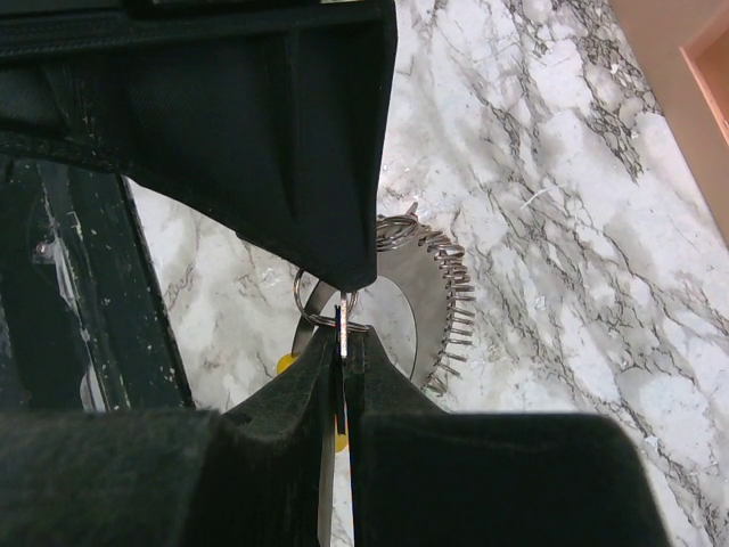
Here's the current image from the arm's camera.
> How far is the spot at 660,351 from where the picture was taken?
Estimated at 320 millimeters.
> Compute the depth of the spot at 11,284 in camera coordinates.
It's roughly 370 millimeters from the lens.
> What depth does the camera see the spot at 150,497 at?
Looks like 30 millimeters.
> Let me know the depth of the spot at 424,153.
Maybe 351 millimeters.
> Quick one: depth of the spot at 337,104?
Depth: 112 millimeters.
